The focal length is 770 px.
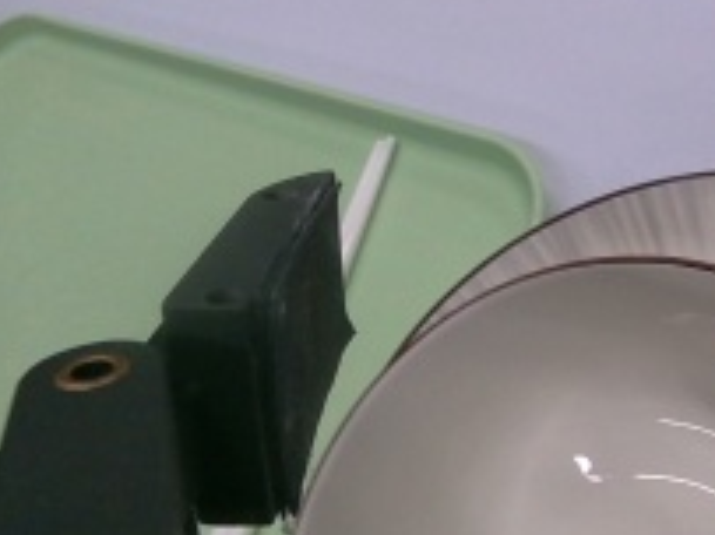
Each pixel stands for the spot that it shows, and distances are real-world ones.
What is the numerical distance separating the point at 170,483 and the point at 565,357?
10.1cm

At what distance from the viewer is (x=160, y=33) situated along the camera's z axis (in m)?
0.404

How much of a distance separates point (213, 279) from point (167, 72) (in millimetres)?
310

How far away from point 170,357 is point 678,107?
200mm

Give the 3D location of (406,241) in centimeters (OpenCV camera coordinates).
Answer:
(1.7, -0.9, 25.4)

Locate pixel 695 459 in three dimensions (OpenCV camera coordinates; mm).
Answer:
(82, 47, 175)

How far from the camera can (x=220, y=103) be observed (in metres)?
0.343

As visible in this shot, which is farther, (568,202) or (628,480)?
(568,202)

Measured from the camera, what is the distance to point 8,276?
356mm

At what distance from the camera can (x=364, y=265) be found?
258 mm

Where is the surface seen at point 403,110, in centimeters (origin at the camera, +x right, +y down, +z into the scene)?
(1.7, -5.6, 27.4)

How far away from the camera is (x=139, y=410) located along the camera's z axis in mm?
71

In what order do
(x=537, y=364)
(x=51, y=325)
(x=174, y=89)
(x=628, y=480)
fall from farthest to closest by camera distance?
1. (x=174, y=89)
2. (x=51, y=325)
3. (x=628, y=480)
4. (x=537, y=364)

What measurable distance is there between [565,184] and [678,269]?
114 mm

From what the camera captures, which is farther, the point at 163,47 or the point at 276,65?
the point at 163,47

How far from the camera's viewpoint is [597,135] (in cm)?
24.0

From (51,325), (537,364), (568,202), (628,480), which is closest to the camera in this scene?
(537,364)

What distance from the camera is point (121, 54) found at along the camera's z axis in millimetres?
397

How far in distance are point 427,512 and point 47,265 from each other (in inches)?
9.55

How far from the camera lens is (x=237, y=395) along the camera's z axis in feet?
0.261

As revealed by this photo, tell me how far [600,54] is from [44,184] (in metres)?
0.258

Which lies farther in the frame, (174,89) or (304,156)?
(174,89)

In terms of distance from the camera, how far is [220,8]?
1.280ft
